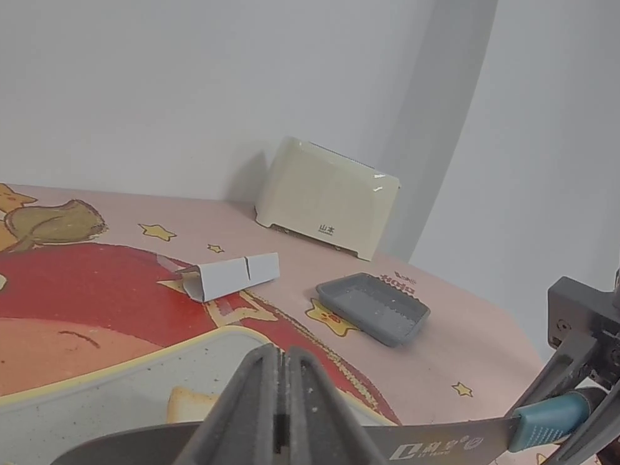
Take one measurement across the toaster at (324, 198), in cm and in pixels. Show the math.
Physical size ≈ 23.8 cm
Endpoints: (266, 176), (387, 222)
Size in pixels = √((387 - 266)² + (222 - 176)²) = 129 px
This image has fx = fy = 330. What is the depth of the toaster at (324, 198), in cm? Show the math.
Distance from the camera = focal length × physical size / size in pixels = 330 × 23.8 / 129 = 60.9 cm
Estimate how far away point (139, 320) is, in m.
0.193
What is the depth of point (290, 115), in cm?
71.3
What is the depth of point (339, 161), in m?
0.563
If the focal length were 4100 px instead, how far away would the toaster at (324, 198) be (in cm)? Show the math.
Distance from the camera = focal length × physical size / size in pixels = 4100 × 23.8 / 129 = 756.4 cm
